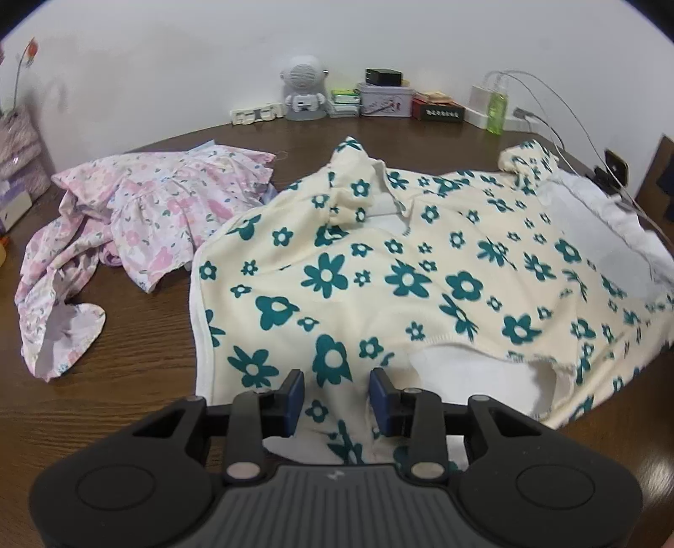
1. What is the true 3D distance from the pink floral garment near (139, 224) to the tin near (386, 101)? Report lengths in cm.
48.6 cm
2. What is the true 3D distance from the sleeve cuff near (350, 198) to the brown tabletop near (139, 350)? Report lengths in cm.
18.4 cm
3. What is the true 3D distance from the green bottle near (497, 108) to the surface at (537, 366)? Report lengths in cm.
54.9 cm
4. What is the true 3D distance from the surface at (305, 246) to the surface at (482, 118)? Report lengths in cm.
52.6 cm
5. What is the true 3D distance from the surface at (330, 522) to the cream shirt near (421, 270)? Report lengths in cm.
18.7 cm
6. What is the true 3D distance from the surface at (469, 197) to the surface at (150, 357)? Report lengths in cm.
30.0 cm
7. What depth would a depth sensor at the camera report for the cream shirt near (421, 270)? Report lengths in cm.
21.1 cm
